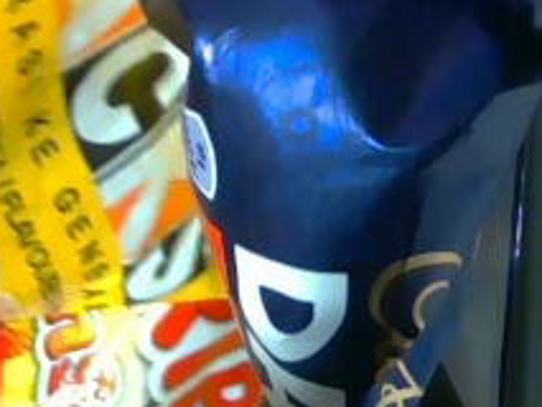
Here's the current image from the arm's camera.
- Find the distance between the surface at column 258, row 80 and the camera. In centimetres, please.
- Looks like 6.2 cm.
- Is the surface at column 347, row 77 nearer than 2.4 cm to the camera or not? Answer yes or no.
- no
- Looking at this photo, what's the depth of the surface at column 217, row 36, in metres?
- Looks like 0.063 m.
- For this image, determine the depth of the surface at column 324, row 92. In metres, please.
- Looks like 0.060 m.
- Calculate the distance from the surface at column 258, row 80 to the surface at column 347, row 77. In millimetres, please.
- I'd say 7 mm.
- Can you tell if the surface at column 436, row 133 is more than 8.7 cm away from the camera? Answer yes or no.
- no
